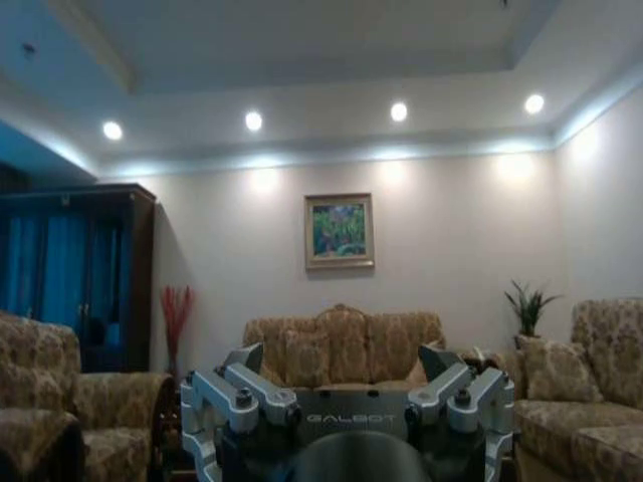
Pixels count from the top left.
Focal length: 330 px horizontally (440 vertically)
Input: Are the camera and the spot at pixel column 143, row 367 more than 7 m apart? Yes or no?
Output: No
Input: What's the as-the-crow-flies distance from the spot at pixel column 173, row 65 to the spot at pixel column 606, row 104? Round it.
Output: ~4.0 m
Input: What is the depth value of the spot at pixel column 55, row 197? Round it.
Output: I'd say 3.4 m.
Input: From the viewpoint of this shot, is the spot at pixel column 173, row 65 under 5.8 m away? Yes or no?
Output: Yes
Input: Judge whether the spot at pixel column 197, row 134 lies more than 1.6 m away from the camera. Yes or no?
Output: Yes
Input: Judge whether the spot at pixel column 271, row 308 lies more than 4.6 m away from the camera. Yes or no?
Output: No
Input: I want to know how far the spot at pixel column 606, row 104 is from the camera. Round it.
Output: The camera is 3.1 m from the spot at pixel column 606, row 104.
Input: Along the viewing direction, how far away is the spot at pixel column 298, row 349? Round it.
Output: Estimated at 3.1 m.
